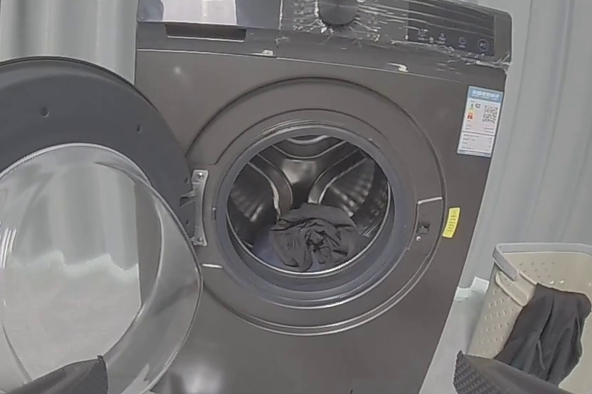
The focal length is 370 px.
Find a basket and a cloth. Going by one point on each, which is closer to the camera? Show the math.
Basket: pixel (585, 269), depth ≈ 85.0 cm
Cloth: pixel (313, 239), depth ≈ 75.5 cm
Depths: 75.5 < 85.0
Closer: cloth
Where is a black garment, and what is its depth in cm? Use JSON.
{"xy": [542, 345], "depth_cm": 61.0}
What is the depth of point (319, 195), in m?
0.881
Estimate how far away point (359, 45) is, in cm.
52.3
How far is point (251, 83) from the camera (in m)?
0.549
